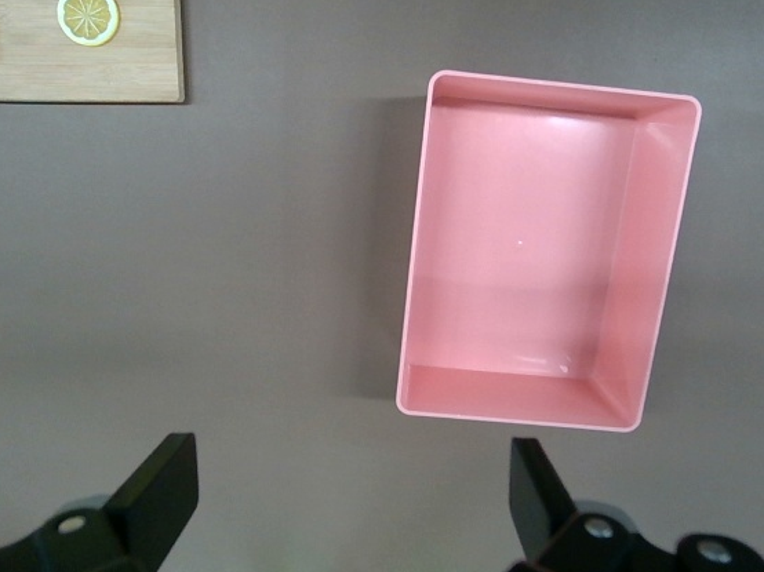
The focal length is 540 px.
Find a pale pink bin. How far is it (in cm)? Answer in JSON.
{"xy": [550, 188], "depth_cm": 57.2}
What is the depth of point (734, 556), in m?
0.092
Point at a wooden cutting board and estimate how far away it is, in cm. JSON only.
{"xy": [36, 65], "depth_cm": 53.9}
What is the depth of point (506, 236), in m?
0.582
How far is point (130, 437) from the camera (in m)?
0.629
